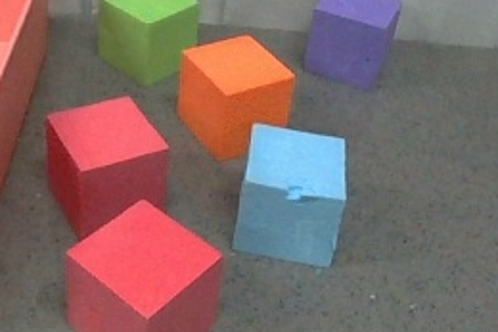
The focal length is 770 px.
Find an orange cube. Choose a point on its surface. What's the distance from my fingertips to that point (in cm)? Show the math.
Where the fingertips would meet: pixel (224, 234), depth: about 10.2 cm
Orange cube: pixel (234, 85), depth: about 53.2 cm
Forward = object depth - fingertip depth = 53.2 - 10.2 = 43.0 cm
Right of the fingertips: about 5.1 cm
Down from the fingertips: about -2.6 cm
Total distance = sqrt(forward^2 + right^2 + down^2) = sqrt(43.0^2 + 5.1^2 + (-2.6)^2) = 43.4 cm
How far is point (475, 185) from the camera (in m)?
0.552
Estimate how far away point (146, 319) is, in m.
0.368
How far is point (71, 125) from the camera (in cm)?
48.7
